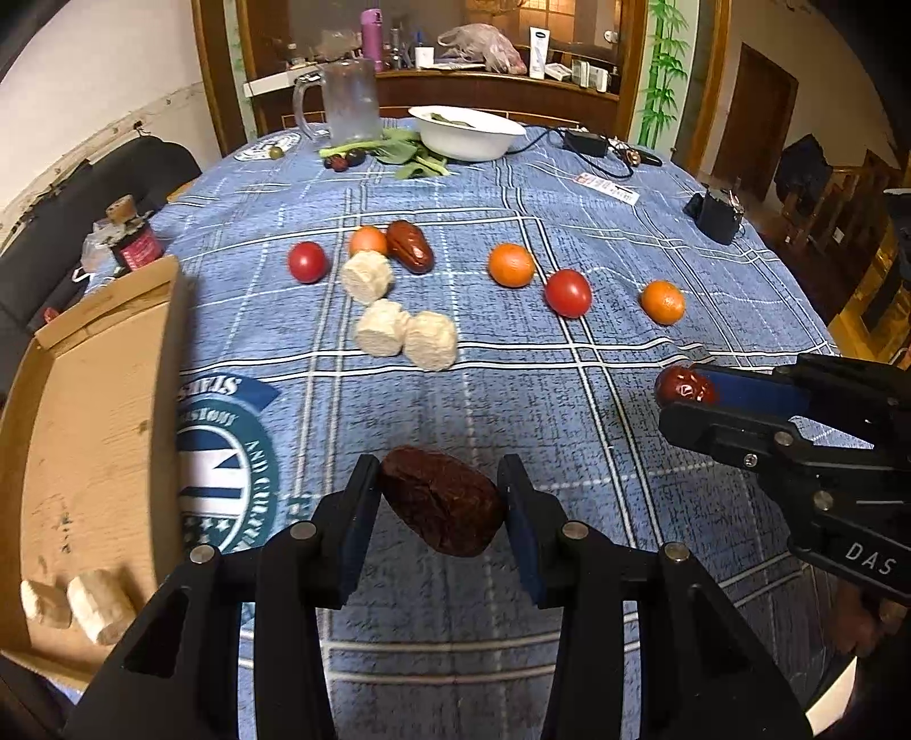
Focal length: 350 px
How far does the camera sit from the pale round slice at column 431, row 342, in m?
Maybe 0.179 meters.

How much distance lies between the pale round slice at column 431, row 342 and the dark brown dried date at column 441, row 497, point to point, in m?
That's roughly 0.095 meters.

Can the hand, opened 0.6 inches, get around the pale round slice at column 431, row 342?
no

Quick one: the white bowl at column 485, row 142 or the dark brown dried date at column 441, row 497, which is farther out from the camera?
Looks like the white bowl.

